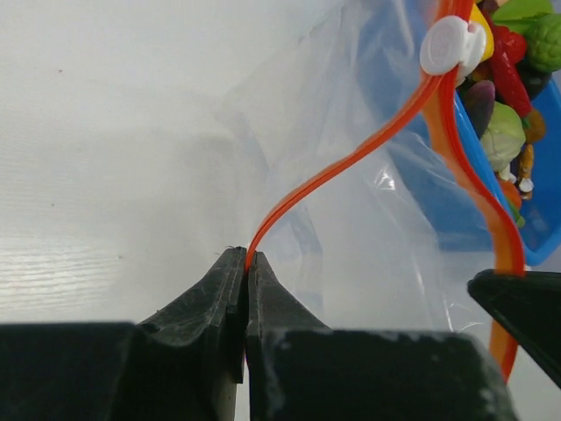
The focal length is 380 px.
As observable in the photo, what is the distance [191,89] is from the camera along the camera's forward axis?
40.3 cm

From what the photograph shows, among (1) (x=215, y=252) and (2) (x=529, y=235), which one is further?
(2) (x=529, y=235)

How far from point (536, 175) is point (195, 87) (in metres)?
0.573

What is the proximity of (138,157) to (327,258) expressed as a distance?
228 millimetres

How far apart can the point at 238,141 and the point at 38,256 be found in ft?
0.739

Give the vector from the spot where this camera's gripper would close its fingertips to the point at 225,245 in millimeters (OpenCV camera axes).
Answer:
(-42, 16, 230)

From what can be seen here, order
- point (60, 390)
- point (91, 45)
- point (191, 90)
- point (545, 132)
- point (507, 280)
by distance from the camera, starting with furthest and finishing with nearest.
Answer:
point (545, 132), point (191, 90), point (91, 45), point (507, 280), point (60, 390)

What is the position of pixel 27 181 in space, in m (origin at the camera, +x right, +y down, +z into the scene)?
(-0.206, -0.023, 0.297)

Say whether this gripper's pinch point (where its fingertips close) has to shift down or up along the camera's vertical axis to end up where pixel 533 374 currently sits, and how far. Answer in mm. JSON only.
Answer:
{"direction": "down", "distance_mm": 239}

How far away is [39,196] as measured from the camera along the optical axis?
29.8 cm

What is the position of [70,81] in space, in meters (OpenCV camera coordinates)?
(-0.192, -0.118, 0.336)

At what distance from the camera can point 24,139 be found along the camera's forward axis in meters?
0.304

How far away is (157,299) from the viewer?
0.329 m

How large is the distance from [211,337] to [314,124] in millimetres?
433

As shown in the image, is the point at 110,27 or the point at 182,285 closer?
the point at 182,285

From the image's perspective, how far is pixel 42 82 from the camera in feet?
1.058

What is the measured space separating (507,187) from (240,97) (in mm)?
406

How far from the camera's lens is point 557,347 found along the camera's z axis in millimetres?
170

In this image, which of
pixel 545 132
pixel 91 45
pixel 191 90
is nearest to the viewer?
pixel 91 45

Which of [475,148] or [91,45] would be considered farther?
[475,148]

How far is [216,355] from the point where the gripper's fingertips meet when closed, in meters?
0.080

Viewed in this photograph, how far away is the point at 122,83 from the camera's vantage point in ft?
1.188

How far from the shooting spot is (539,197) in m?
0.635

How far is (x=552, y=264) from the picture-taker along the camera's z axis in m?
0.705

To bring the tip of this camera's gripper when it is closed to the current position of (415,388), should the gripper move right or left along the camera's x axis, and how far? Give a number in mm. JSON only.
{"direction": "right", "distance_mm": 24}

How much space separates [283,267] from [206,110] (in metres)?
0.187

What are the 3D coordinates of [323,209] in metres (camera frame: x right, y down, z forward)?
(0.049, -0.001, 0.448)
